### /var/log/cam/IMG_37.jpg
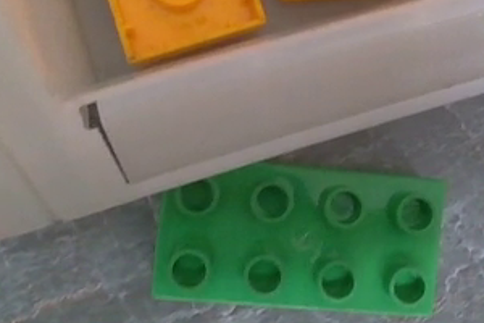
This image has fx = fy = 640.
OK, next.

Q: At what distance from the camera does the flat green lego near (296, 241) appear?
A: 14.0 centimeters.
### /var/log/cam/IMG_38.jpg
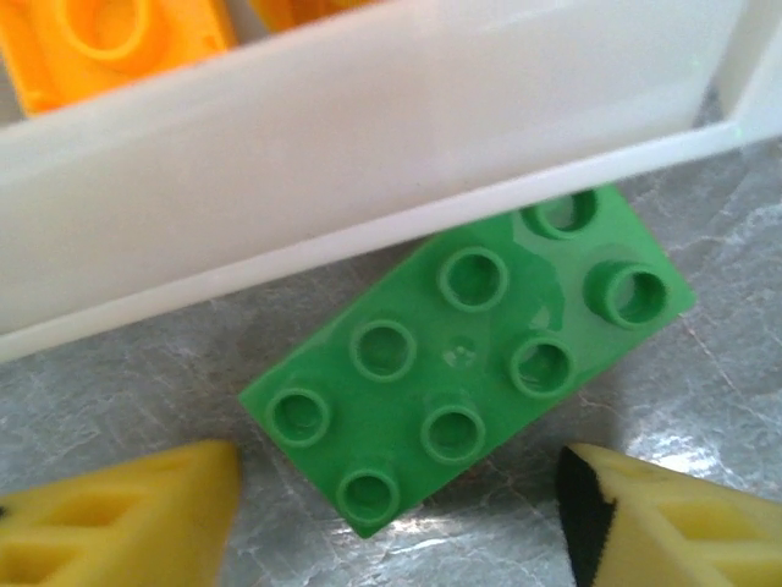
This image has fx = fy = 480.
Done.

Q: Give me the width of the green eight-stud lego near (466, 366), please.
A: Something like 3.1 centimeters.
